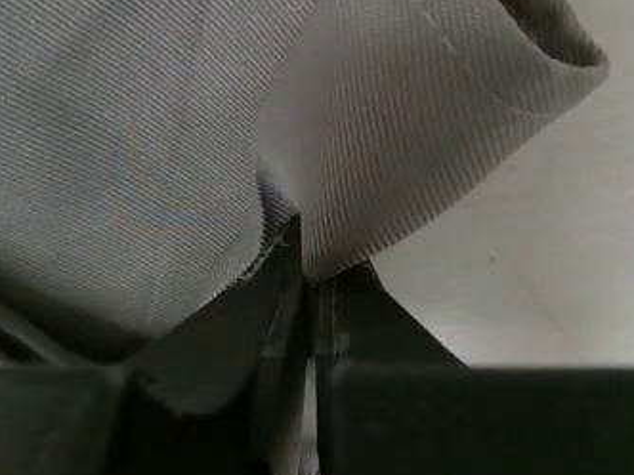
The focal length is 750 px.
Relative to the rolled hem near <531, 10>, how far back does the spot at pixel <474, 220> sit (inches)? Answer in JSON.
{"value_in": 1.4}
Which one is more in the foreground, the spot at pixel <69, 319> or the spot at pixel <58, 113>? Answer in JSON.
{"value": "spot at pixel <58, 113>"}
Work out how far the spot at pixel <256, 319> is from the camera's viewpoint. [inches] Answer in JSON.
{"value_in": 3.8}
